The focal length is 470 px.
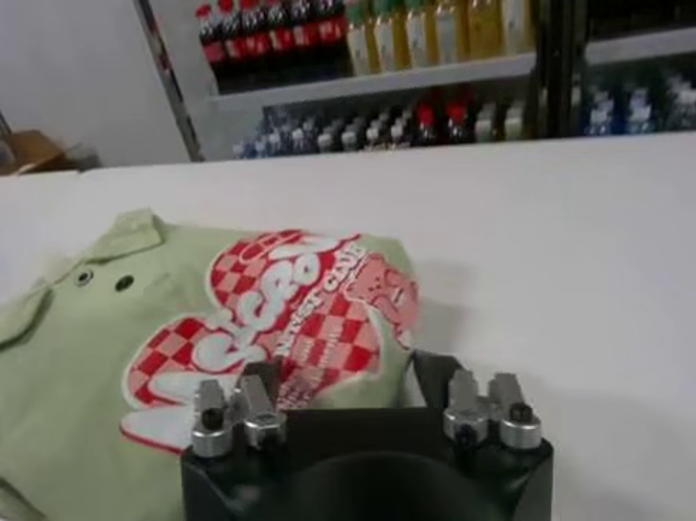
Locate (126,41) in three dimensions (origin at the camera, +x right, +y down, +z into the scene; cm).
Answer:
(-101.9, -100.7, 214.1)

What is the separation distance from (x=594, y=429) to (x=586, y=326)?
0.067 m

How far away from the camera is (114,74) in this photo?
226.7cm

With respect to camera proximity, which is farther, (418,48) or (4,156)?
(4,156)

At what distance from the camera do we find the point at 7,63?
245.5 cm

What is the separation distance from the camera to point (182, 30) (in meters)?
1.332

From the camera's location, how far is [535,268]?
0.306 m

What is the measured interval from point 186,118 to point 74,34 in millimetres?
1351

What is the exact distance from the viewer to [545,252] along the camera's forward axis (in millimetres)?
318

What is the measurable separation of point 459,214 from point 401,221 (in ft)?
0.154

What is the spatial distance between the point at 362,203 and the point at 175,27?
117.9 centimetres

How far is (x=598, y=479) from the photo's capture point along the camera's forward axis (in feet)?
0.616

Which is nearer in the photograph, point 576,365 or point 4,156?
point 576,365

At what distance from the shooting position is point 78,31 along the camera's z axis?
2.192 metres

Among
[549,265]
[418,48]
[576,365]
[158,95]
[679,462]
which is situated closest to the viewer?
[679,462]

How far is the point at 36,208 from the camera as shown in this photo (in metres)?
0.612

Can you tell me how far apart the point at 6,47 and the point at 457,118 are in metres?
2.494

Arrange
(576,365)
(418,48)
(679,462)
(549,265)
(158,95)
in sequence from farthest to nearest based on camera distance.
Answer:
(158,95) > (418,48) > (549,265) > (576,365) > (679,462)

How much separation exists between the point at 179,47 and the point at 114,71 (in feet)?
3.881

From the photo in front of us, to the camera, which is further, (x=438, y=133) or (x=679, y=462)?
(x=438, y=133)

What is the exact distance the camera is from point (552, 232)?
335mm

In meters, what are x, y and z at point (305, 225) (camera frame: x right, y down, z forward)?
(-0.038, -0.031, 0.420)

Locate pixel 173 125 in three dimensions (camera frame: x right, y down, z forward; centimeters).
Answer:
(-87.1, -67.4, 233.0)
